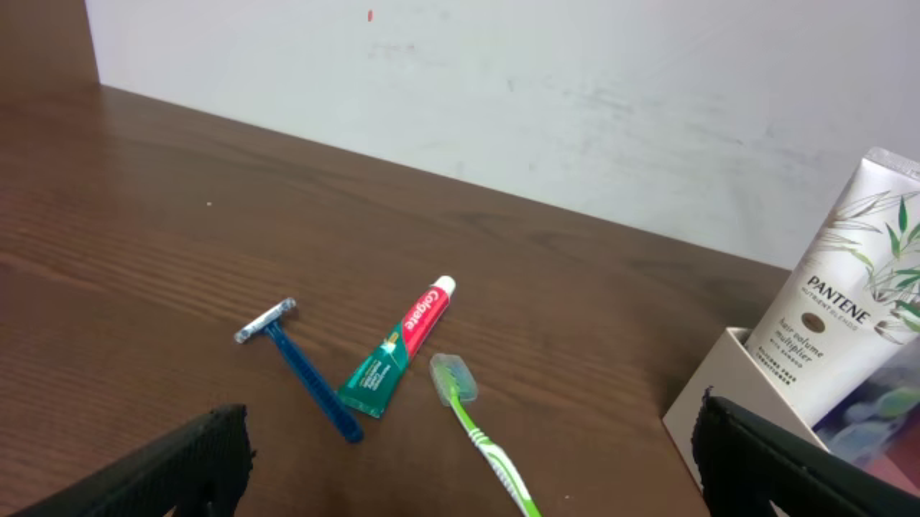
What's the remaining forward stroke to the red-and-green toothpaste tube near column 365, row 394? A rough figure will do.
about 15cm
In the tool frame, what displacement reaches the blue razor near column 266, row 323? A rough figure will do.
left: 14cm / down: 11cm / forward: 20cm
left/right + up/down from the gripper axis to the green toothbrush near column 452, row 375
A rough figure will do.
left: 1cm / down: 14cm
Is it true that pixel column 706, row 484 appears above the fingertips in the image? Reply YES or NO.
NO
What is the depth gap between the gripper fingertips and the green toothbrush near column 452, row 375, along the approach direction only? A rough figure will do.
about 18cm
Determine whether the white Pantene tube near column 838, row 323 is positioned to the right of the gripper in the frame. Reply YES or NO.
YES
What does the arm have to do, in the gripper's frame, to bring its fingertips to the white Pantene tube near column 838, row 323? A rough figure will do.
right: 18cm / down: 6cm / forward: 12cm
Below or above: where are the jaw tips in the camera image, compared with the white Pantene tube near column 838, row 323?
below
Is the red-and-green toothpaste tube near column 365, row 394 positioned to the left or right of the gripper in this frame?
left
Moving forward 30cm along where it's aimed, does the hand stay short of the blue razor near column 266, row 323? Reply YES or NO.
NO
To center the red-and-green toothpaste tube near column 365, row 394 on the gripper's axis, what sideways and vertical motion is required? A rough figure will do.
left: 6cm / down: 13cm
